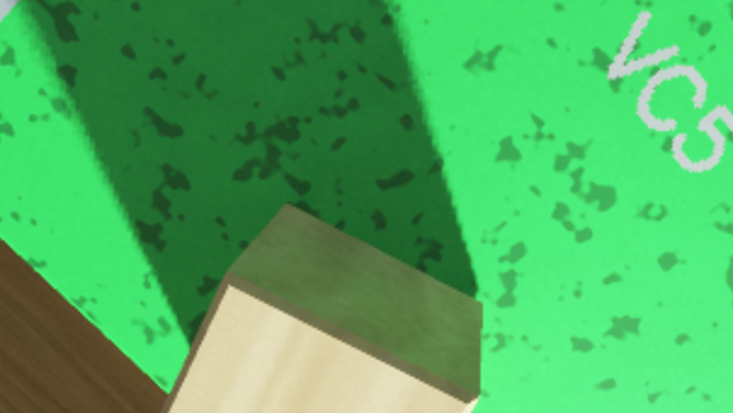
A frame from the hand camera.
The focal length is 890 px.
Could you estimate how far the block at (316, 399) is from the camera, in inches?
Roughly 4.8 inches
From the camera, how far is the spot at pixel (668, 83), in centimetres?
Roughly 14.1 centimetres
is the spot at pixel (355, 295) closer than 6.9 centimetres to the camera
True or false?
False
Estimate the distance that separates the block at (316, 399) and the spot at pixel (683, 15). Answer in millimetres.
Roughly 81 millimetres
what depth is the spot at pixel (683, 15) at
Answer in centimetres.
Roughly 13.8 centimetres
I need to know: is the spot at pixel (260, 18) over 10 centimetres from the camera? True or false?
True
